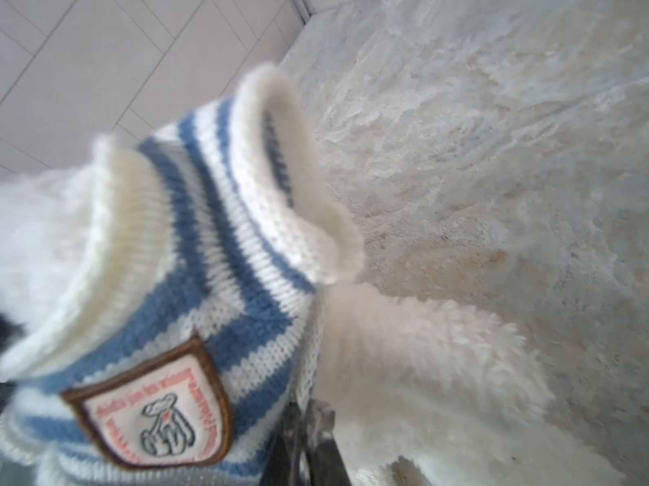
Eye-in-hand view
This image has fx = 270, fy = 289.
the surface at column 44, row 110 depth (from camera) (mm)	445
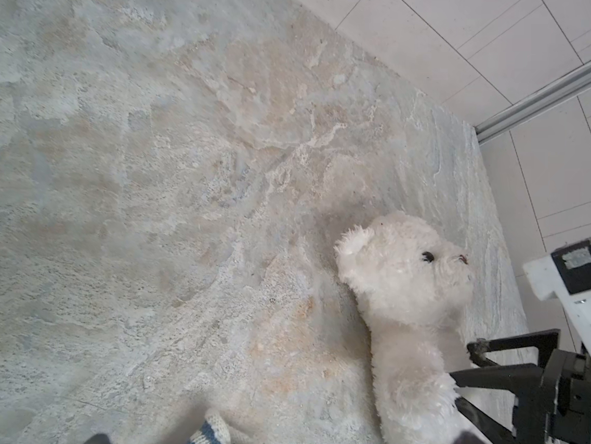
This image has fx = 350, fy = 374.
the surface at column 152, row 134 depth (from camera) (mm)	285
